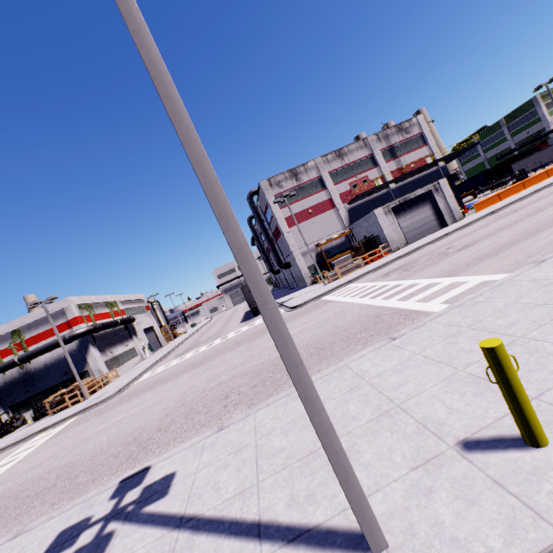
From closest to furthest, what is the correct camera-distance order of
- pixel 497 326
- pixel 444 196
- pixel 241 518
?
pixel 241 518, pixel 497 326, pixel 444 196

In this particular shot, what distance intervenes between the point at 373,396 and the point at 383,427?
0.96 meters

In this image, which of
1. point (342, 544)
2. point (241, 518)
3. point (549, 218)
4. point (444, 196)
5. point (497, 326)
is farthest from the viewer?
point (444, 196)

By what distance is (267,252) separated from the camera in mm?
59562

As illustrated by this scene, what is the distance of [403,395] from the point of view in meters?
4.88

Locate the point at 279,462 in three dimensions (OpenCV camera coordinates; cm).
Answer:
(5, 312, 463)

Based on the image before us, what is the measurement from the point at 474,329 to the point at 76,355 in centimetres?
3828

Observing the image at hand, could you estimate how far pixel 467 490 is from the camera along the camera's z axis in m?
2.86

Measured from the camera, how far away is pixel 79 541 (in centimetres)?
503

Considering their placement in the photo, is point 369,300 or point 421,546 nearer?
point 421,546

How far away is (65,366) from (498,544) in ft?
131

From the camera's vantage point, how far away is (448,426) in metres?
3.77

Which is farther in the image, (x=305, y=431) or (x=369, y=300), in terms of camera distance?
(x=369, y=300)

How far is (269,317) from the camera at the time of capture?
2676mm

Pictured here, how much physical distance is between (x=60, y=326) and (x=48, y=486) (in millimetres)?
28294

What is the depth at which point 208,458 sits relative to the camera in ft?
19.0

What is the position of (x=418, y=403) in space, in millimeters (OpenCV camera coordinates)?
(2305, 2067, 4484)

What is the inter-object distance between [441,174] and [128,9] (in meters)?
44.9

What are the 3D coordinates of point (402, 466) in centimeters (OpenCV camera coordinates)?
(159, 240, 350)

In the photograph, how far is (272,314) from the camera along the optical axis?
2.68 metres

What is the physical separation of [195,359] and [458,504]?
20.4 meters

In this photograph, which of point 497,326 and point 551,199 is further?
point 551,199

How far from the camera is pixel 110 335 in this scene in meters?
36.9
